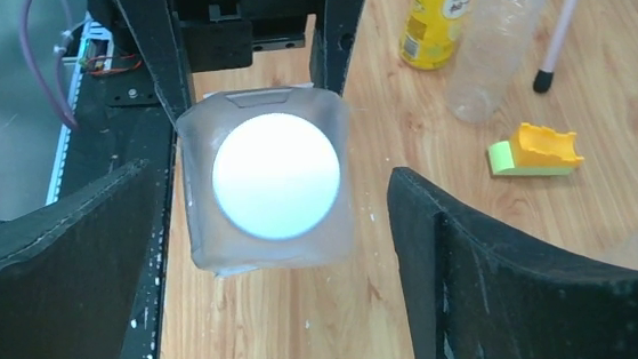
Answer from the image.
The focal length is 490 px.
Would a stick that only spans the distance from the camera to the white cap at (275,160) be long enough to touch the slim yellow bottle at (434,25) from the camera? no
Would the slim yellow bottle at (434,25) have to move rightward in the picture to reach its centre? no
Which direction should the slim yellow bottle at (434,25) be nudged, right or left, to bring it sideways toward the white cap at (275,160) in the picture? left
